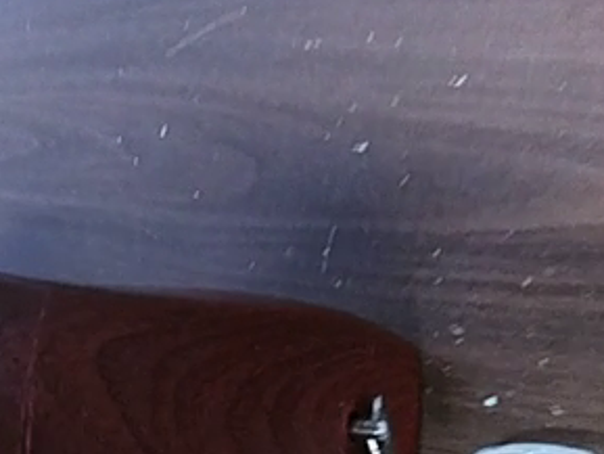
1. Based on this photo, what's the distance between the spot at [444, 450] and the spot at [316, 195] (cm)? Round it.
Around 12 cm, point to point.
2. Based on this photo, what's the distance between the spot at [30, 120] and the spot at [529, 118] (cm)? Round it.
Around 33 cm, point to point.
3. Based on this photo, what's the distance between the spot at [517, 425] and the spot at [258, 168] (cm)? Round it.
Around 16 cm, point to point.
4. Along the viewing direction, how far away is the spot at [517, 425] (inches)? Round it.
Estimated at 8 in.
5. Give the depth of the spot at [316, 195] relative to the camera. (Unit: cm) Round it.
Close to 29 cm.
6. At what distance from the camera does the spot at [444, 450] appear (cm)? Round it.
It's roughly 22 cm from the lens.
